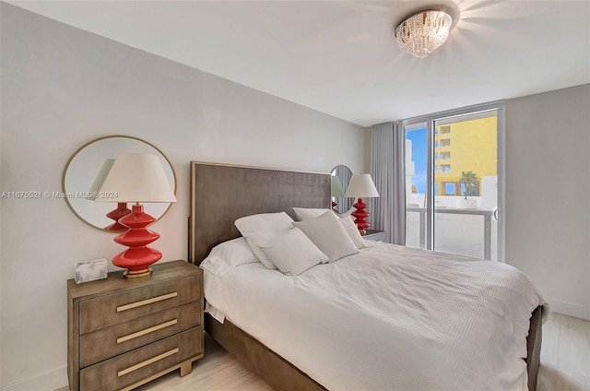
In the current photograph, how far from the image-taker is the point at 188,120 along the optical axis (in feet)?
7.43

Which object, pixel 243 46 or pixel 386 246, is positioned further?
pixel 386 246

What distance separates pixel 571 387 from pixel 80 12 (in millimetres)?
3941

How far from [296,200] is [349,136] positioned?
1.61 meters

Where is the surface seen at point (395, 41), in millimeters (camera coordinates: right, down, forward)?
(737, -1138, 1881)

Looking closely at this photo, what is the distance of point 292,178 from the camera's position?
3045 millimetres

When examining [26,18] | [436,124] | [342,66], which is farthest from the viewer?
[436,124]

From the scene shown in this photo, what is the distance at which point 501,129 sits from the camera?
10.3 ft

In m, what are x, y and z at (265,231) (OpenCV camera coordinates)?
(-0.26, 0.31, 2.23)

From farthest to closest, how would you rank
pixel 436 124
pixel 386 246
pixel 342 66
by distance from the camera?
pixel 436 124, pixel 386 246, pixel 342 66

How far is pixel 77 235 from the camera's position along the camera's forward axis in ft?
5.74

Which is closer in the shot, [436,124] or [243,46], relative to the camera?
[243,46]

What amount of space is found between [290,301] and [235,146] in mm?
1712

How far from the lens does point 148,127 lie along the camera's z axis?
205cm

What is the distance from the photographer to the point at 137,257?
169cm

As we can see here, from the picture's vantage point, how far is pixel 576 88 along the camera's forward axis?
263 centimetres

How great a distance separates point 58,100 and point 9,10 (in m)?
0.53

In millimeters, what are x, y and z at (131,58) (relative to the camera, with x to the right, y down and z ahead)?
(-1259, -1054, 1965)

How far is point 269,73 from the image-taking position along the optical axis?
236 centimetres

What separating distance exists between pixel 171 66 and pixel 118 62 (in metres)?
0.38

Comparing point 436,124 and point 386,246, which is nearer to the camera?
point 386,246

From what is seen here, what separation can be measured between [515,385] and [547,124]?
9.83 feet

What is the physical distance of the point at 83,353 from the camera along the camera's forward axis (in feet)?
4.53
